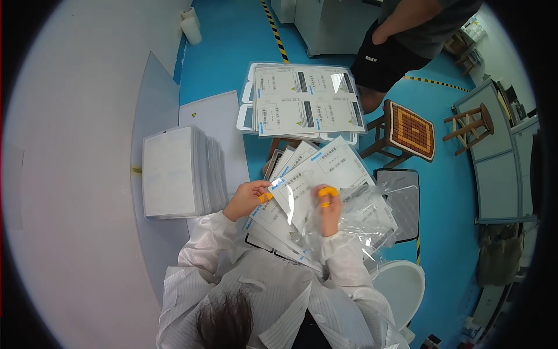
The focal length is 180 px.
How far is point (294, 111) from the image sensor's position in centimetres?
56.1

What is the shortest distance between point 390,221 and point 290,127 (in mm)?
443

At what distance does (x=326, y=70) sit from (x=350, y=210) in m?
0.529

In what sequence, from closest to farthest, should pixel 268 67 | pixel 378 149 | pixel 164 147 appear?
pixel 268 67, pixel 164 147, pixel 378 149

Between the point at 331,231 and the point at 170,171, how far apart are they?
696 millimetres

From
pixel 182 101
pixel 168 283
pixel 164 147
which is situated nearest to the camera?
pixel 168 283

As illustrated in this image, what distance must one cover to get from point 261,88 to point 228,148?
0.689m

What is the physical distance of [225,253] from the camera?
47.4cm

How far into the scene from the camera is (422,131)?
2.179ft

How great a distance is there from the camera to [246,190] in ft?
1.391

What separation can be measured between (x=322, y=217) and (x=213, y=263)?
0.285 metres

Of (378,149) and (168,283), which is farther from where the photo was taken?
(378,149)

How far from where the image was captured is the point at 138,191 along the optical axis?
67.9 centimetres

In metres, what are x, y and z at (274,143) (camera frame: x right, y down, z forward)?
(0.005, -0.140, 0.808)

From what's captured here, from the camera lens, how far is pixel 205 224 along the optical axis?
0.374 metres

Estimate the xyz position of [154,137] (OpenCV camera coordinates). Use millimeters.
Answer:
(-585, -181, 723)

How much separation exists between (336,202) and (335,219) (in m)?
0.043

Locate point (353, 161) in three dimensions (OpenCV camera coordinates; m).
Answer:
(0.242, -0.039, 0.500)

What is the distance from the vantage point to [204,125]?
4.000 feet

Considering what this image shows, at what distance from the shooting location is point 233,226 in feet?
1.313

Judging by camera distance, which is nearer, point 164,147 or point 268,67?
point 268,67

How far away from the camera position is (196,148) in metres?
0.737
